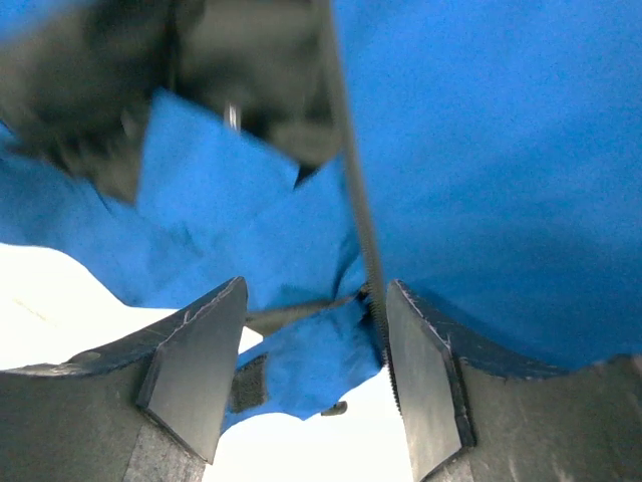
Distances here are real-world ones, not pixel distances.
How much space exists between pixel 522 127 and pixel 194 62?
17.1 centimetres

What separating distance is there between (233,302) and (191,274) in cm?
14.9

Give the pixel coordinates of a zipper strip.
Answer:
(363, 246)

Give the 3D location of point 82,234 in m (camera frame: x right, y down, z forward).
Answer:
(-0.189, -0.004, 0.300)

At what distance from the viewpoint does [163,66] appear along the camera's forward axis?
0.719ft

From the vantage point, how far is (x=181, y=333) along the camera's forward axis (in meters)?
0.09

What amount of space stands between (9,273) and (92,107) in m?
0.22

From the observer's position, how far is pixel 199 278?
26.0cm

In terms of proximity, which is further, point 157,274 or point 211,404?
point 157,274

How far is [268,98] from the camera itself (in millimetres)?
213

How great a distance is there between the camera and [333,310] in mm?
228

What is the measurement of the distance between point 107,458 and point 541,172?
17.5 cm

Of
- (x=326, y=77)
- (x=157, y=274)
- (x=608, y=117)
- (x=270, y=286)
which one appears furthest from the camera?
(x=157, y=274)

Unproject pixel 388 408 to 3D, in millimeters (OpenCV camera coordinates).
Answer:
(44, 124, 288)

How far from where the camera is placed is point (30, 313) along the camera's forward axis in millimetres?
348

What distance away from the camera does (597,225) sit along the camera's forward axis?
0.16 metres

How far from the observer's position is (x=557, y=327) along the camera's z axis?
0.18 metres

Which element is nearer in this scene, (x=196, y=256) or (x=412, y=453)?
(x=412, y=453)
